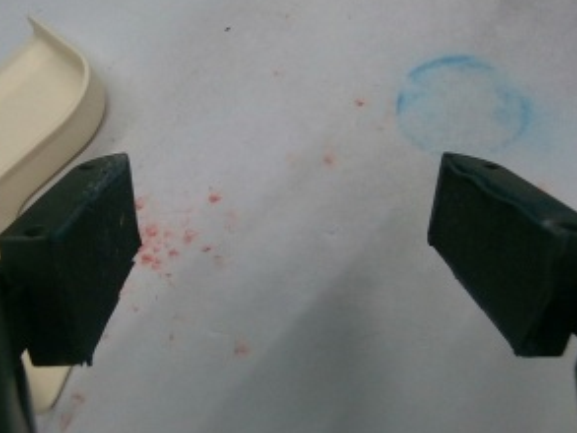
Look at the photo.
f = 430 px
Relative to the camera, the point at column 536, row 6 is deeper than the point at column 42, row 262 by 10.5 cm.
The distance separating the point at column 253, row 313 and the point at column 424, row 294 is roughly 5.4 cm.
The depth at the point at column 253, row 313 is 14.0 cm.
The real-world distance between the point at column 536, row 6 and the point at column 233, row 284 is approximately 16.3 cm.
In camera coordinates, the point at column 233, row 284 has a depth of 14.6 cm.
The depth at the point at column 381, row 117 is 16.6 cm.
The depth of the point at column 424, row 294 is 13.3 cm.
